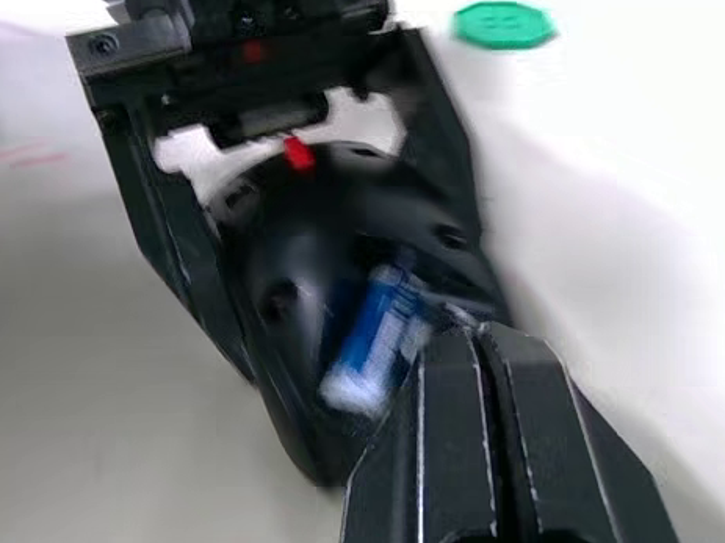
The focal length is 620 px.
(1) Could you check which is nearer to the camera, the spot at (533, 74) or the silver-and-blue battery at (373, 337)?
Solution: the silver-and-blue battery at (373, 337)
